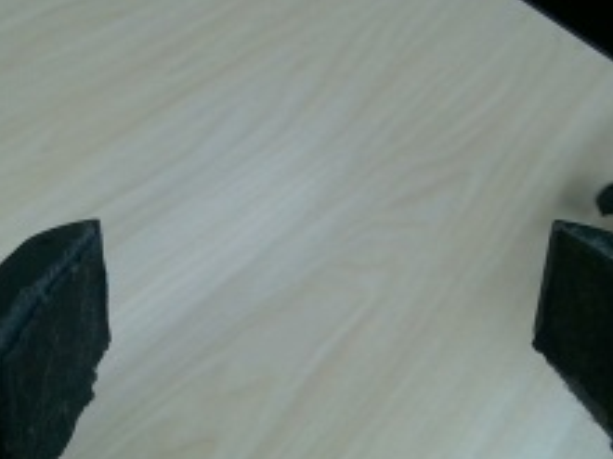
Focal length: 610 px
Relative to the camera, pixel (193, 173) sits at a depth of 0.355 m.
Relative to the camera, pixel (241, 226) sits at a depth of 0.345 m.
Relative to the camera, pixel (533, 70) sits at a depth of 0.490 m.
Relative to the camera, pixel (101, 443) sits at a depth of 0.266 m.
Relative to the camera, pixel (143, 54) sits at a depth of 0.395 m.
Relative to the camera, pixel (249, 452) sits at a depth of 0.280 m.
